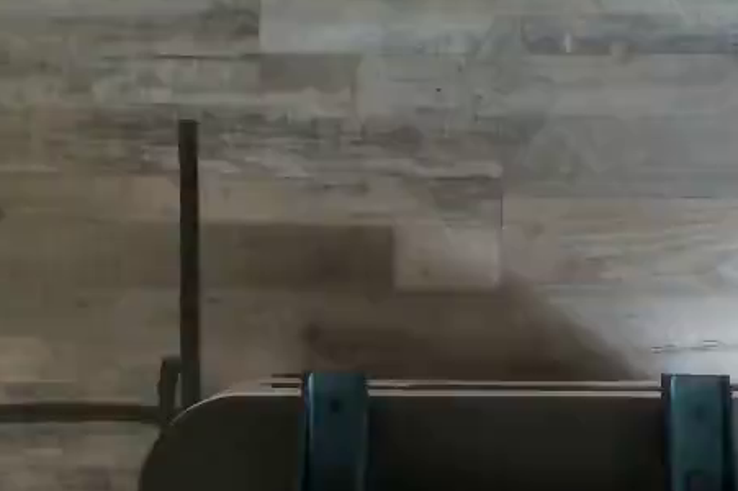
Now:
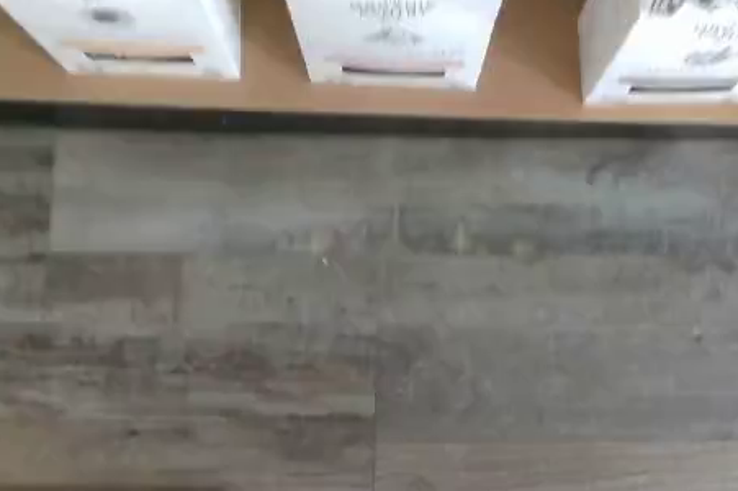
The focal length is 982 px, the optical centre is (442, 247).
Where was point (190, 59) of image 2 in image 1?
out of view
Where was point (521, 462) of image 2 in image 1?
[611, 212]
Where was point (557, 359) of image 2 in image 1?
[641, 135]
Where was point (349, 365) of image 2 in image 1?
[482, 139]
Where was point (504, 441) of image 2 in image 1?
[599, 196]
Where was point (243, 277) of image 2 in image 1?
[402, 72]
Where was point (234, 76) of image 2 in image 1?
out of view
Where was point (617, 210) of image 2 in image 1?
[693, 18]
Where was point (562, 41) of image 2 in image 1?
out of view
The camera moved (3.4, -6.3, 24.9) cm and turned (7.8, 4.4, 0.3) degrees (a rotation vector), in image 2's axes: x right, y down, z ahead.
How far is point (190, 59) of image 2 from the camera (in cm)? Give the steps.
In image 1: out of view, so can't triangulate
Depth by eye ≈ 66.2 cm
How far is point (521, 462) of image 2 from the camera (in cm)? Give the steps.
In image 1: (611, 212)
Lens distortion: small
Without the rotation = (611, 212) rotated by (-7.8, -4.4, -0.3) degrees = (535, 345)
Parallax in y = 345 - 462 = -117 px
Pixels from centre = 345 - 247 = 98 px
Depth = (focal length × move down - pixels from centre × move ahead) / parallax = (982 × (-6.3) - 98 × 24.9) / (-117) = (-6186.6 - 2440.2) / (-117) = -8626.8 / (-117) = 73.7 cm
